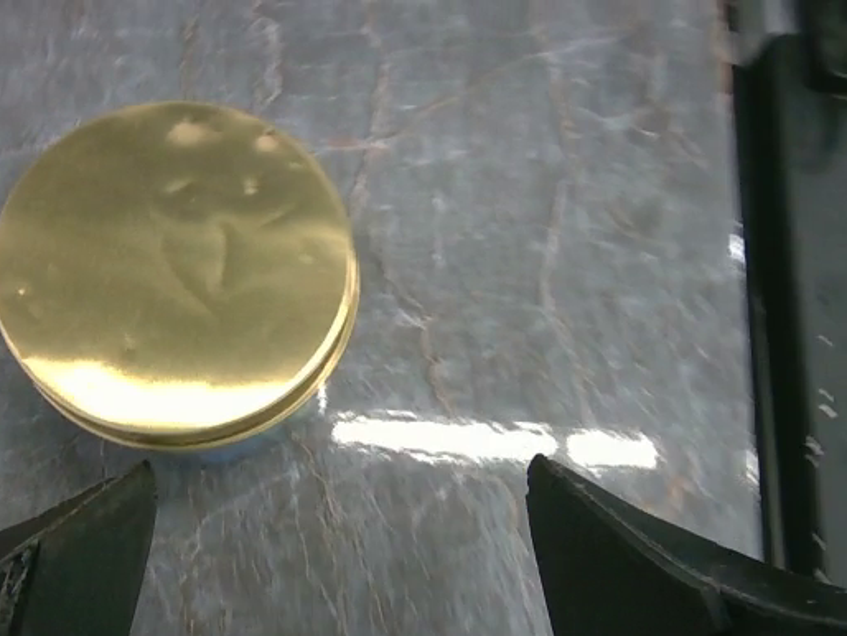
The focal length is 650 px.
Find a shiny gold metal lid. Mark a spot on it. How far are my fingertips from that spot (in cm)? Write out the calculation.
Where the fingertips would meet: pixel (340, 478), depth ≈ 14.9 cm
Shiny gold metal lid: pixel (175, 275), depth ≈ 14.2 cm
Forward = object depth - fingertip depth = 14.2 - 14.9 = -0.7 cm
Right of the fingertips ≈ -3.6 cm
Down from the fingertips ≈ -4.5 cm
Total distance = √(forward² + right² + down²) = √((-0.7)² + (-3.6)² + (-4.5)²) = 5.8 cm
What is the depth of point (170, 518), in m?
0.196
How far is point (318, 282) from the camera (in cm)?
14.5
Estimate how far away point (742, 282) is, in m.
0.233
